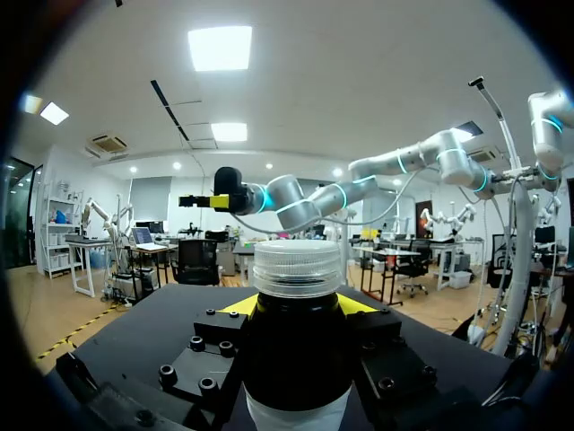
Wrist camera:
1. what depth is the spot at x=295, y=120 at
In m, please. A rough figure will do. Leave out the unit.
2.3
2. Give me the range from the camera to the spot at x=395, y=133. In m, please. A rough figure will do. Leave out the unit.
2.3
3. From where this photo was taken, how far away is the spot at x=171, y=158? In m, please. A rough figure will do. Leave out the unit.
2.9
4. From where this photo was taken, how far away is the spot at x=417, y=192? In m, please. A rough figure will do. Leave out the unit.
5.0
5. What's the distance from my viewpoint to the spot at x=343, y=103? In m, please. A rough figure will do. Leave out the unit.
1.8
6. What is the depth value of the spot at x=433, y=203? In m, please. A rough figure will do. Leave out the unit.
4.4
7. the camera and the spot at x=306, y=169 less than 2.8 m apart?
No
